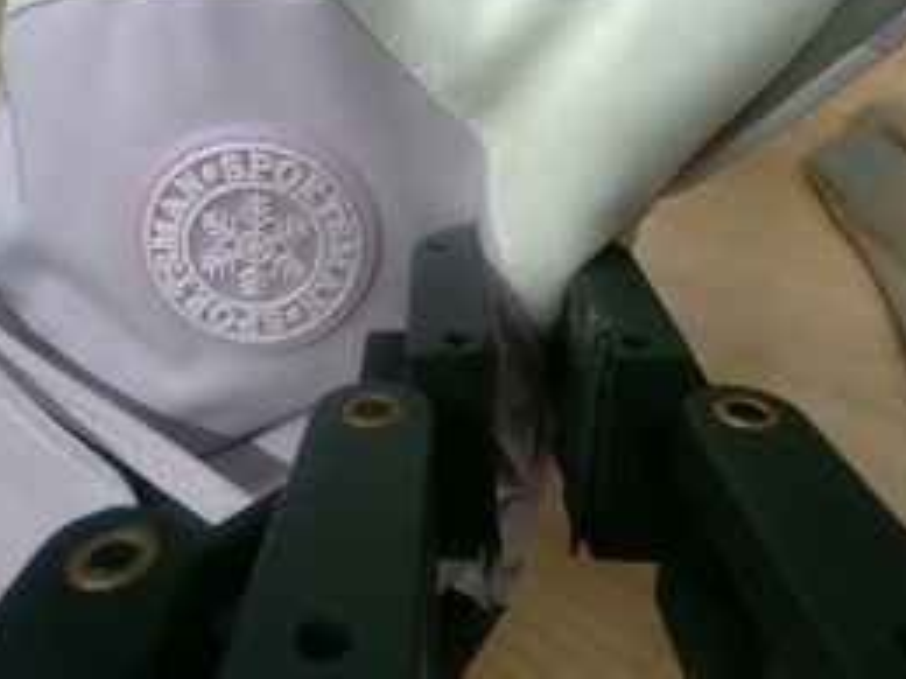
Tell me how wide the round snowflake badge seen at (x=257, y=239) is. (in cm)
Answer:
2.8 centimetres
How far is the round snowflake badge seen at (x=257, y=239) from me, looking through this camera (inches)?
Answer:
3.7 inches
